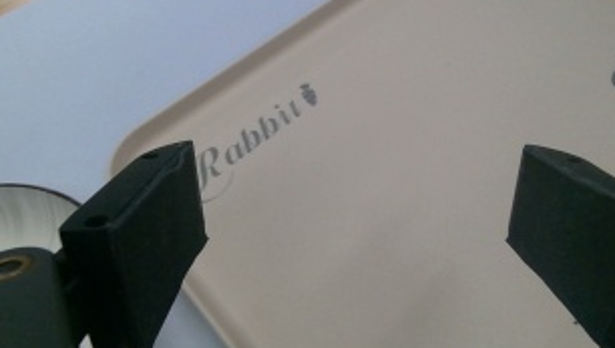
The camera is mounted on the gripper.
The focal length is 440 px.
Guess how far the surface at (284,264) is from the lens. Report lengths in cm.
It's roughly 21.0 cm from the lens.
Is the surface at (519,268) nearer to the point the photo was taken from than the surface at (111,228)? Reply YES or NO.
NO
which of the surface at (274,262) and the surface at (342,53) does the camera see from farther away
The surface at (342,53) is the more distant one.
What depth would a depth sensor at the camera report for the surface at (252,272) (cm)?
The surface at (252,272) sits about 21.0 cm away.
